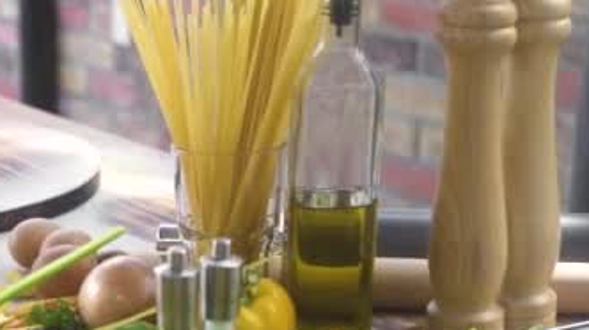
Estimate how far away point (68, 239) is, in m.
1.72
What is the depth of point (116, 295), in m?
1.60
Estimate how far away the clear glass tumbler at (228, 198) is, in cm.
164.1
